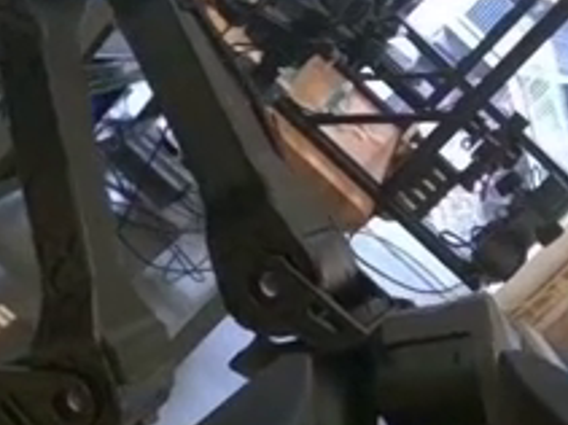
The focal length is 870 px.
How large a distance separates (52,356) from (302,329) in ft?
0.504

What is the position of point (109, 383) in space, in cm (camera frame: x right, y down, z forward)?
(-9.6, 9.5, 48.6)

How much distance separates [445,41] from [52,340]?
3238 millimetres

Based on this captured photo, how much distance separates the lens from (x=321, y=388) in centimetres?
43.9

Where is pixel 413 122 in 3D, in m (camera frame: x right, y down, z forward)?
(0.310, -0.213, 2.069)

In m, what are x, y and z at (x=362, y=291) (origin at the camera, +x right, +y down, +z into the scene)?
(0.043, 0.043, 0.467)

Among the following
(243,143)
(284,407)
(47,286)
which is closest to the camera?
(284,407)

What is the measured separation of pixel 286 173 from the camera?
1.551 feet

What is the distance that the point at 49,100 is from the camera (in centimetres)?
49.3

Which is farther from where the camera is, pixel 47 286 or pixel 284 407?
pixel 47 286

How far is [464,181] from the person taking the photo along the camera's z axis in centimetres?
222.5

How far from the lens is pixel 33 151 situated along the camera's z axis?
50.2 cm

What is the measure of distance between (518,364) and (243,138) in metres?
0.367

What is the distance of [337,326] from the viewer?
0.432 metres

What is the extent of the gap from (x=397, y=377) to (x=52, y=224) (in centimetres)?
21.4

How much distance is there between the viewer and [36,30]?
1.601 feet

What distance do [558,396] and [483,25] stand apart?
357.9 cm

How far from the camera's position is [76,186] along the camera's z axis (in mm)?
499

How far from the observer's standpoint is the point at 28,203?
0.506m

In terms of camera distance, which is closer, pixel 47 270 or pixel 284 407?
pixel 284 407

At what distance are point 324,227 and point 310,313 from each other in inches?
2.28

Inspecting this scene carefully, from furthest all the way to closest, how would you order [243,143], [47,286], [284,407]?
[47,286], [243,143], [284,407]
